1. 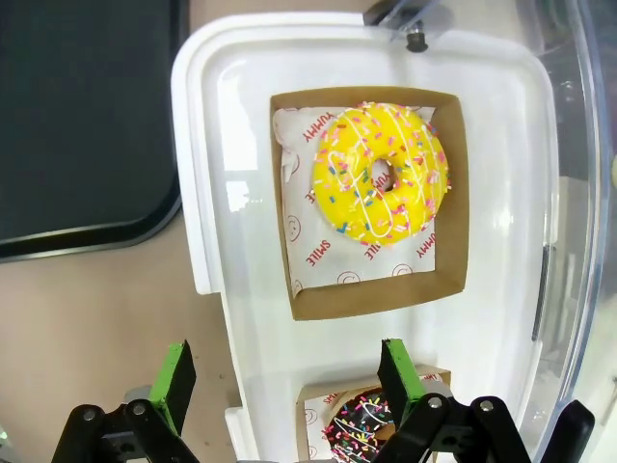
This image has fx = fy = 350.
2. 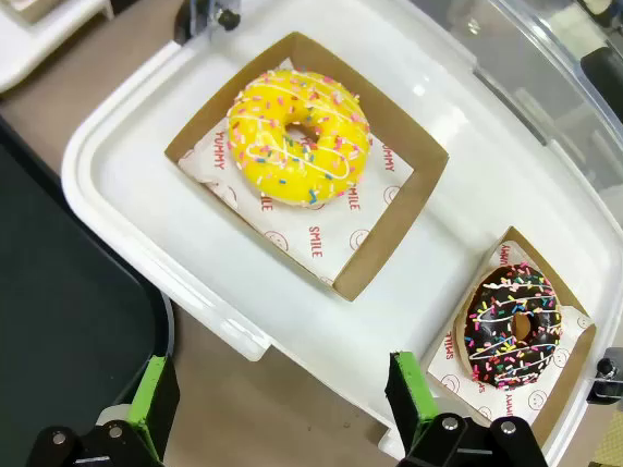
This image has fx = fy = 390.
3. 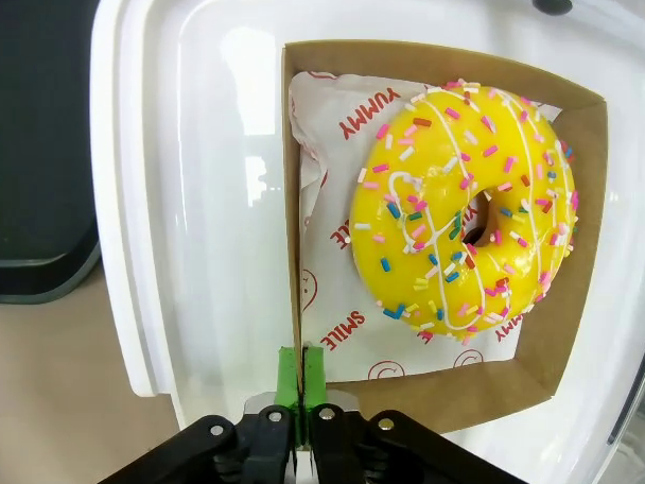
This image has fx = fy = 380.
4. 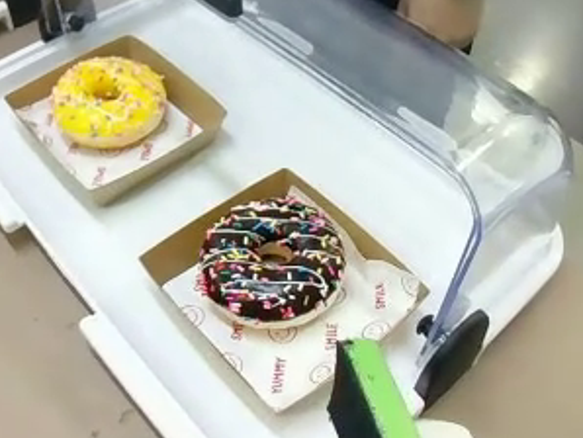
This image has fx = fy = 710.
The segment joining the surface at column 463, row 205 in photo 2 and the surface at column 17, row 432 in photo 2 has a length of 37.4 centimetres.
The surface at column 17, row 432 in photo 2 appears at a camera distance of 18.8 centimetres.
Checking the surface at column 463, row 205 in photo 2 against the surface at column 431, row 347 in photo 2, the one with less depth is the surface at column 431, row 347 in photo 2.
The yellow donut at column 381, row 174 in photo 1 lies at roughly 24.7 centimetres from the camera.
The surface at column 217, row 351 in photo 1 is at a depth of 25.6 centimetres.
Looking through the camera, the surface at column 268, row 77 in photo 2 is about 23.5 centimetres away.
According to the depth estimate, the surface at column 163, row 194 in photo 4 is 52.5 centimetres from the camera.
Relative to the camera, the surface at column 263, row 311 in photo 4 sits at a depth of 43.3 centimetres.
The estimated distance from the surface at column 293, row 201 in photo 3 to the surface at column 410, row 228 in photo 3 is 3.8 centimetres.
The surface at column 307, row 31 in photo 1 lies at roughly 20.1 centimetres from the camera.
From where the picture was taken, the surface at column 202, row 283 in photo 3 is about 14.5 centimetres away.
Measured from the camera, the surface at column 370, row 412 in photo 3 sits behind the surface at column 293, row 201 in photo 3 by 2.3 centimetres.
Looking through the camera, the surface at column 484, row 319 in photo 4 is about 40.8 centimetres away.
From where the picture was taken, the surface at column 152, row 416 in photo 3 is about 16.5 centimetres away.
